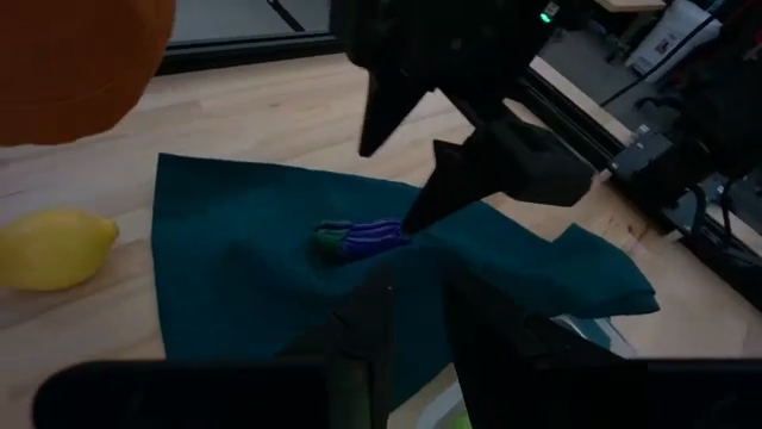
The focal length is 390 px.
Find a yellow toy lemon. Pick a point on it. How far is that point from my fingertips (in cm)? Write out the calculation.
Where the fingertips would meet: pixel (419, 286), depth ≈ 11.0 cm
Yellow toy lemon: pixel (56, 242), depth ≈ 19.7 cm
Ahead = object depth - fingertip depth = 19.7 - 11.0 = 8.7 cm
Right of the fingertips ≈ -17.9 cm
Down from the fingertips ≈ -0.7 cm
Straight-line distance = sqrt(ahead^2 + right^2 + down^2) = sqrt(8.7^2 + (-17.9)^2 + (-0.7)^2) = 19.9 cm
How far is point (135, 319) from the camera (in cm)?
21.9
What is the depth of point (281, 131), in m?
0.35
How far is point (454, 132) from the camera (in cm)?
45.0
